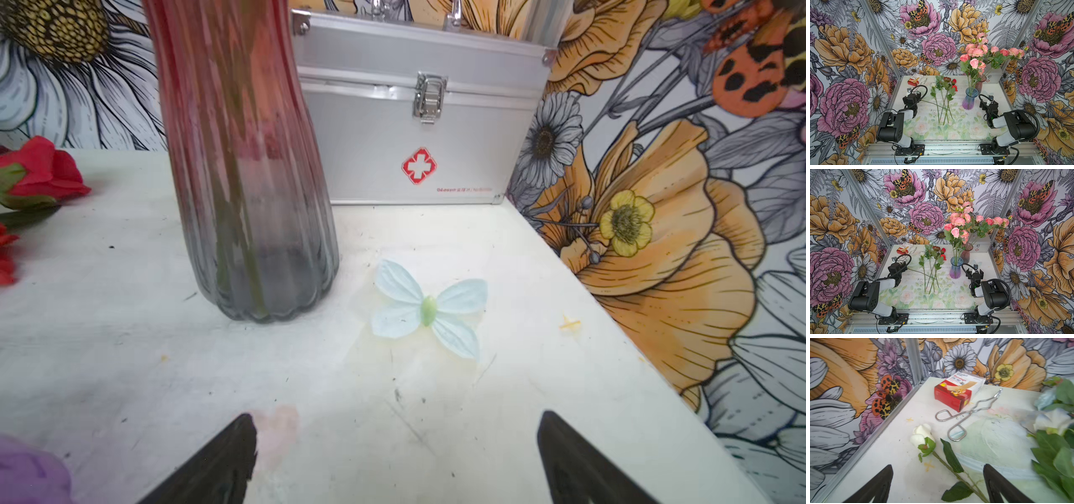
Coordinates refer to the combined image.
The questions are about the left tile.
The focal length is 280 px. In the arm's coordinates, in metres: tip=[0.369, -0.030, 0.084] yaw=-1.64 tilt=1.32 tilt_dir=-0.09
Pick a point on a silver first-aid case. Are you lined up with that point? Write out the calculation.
Silver first-aid case: pixel (418, 131)
Going straight down, the gripper lands at: (383, 489)
Offset right in the image ≈ 0.020 m
Offset up in the image ≈ 0.272 m
Image right, in the arm's axes = (cos(yaw), sin(yaw)) = (cos(-1.64), sin(-1.64)) = (-0.069, -0.998)
Image up, in the arm's axes = (-sin(yaw), cos(yaw)) = (0.998, -0.069)
Move = offset right × image right + offset up × image up = 0.020 × (-0.069, -0.998) + 0.272 × (0.998, -0.069) = (0.270, -0.039) m
New position = tip + move = (0.369, -0.030) + (0.270, -0.039) = (0.639, -0.069) m
Distance to move = √(0.270² + (-0.039)²) = 0.273 m
Lined up (within 0.02 m)? 0.273 ≥ 0.02, so no
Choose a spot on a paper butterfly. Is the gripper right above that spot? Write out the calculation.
Paper butterfly: pixel (430, 312)
Going straight down, the gripper lands at: (383, 489)
Offset right in the image ≈ 0.034 m
Offset up in the image ≈ 0.113 m
Image right, in the arm's axes = (cos(yaw), sin(yaw)) = (cos(-1.64), sin(-1.64)) = (-0.069, -0.998)
Image up, in the arm's axes = (-sin(yaw), cos(yaw)) = (0.998, -0.069)
Move = offset right × image right + offset up × image up = 0.034 × (-0.069, -0.998) + 0.113 × (0.998, -0.069) = (0.110, -0.042) m
New position = tip + move = (0.369, -0.030) + (0.110, -0.042) = (0.479, -0.072) m
Distance to move = √(0.110² + (-0.042)²) = 0.118 m
Lined up (within 0.02 m)? 0.118 ≥ 0.02, so no
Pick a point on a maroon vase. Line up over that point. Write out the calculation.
Maroon vase: pixel (248, 175)
Going straight down, the gripper lands at: (383, 489)
Offset right in the image ≈ -0.084 m
Offset up in the image ≈ 0.104 m
Image right, in the arm's axes = (cos(yaw), sin(yaw)) = (cos(-1.64), sin(-1.64)) = (-0.069, -0.998)
Image up, in the arm's axes = (-sin(yaw), cos(yaw)) = (0.998, -0.069)
Move = offset right × image right + offset up × image up = -0.084 × (-0.069, -0.998) + 0.104 × (0.998, -0.069) = (0.110, 0.077) m
New position = tip + move = (0.369, -0.030) + (0.110, 0.077) = (0.479, 0.047) m
Distance to move = √(0.110² + 0.077²) = 0.134 m
Lined up before moving (within 0.02 m)? 0.134 ≥ 0.02, so no
